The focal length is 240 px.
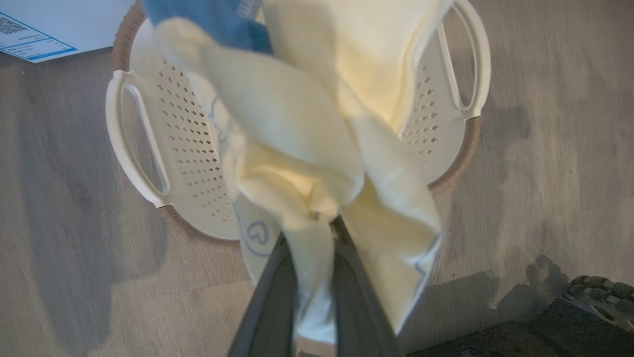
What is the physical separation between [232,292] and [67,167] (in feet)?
1.047

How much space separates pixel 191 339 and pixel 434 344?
406mm

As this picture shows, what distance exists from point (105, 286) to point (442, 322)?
55.3 centimetres

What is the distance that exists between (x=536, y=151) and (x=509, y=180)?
7.5cm

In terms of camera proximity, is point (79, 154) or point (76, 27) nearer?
point (76, 27)

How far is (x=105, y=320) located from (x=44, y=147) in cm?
28.8

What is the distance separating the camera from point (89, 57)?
0.350m

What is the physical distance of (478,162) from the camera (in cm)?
40.3

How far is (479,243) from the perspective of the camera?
409mm

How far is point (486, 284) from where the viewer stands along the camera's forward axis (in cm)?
41.5

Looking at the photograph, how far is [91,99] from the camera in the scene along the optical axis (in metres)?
0.352

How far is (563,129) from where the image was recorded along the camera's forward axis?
42.2 cm

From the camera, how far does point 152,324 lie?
37.0 cm

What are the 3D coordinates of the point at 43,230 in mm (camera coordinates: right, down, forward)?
(-426, 89, 359)

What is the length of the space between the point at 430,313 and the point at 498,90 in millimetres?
397

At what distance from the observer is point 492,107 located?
40.3 cm

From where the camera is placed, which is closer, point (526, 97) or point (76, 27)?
point (76, 27)

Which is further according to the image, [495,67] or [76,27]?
[495,67]

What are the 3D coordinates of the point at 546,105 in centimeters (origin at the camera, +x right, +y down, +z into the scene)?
(41.6, -12.2, 41.6)

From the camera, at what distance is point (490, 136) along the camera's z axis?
1.326 feet

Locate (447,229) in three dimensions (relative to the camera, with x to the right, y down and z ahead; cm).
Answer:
(22.3, 9.5, 40.6)
